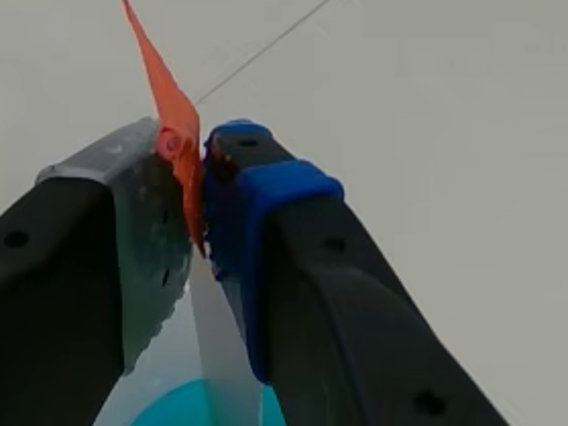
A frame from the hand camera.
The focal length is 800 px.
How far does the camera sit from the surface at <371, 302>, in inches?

3.1

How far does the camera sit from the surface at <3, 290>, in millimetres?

81

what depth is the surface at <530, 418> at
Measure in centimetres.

28.2

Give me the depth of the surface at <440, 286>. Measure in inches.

12.0

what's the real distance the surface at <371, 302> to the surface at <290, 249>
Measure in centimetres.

1.5

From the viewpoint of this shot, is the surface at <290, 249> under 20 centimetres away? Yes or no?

yes

